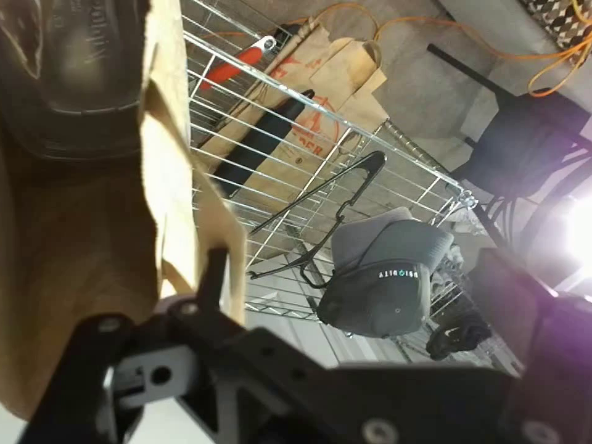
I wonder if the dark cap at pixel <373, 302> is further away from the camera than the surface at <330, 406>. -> Yes
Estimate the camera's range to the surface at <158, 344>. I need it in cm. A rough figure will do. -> Approx. 11cm
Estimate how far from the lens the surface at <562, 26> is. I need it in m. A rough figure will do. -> Approx. 1.16m
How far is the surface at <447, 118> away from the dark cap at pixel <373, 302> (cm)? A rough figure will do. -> Approx. 153cm
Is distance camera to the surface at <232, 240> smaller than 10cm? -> No
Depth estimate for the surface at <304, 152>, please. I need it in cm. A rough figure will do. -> Approx. 102cm
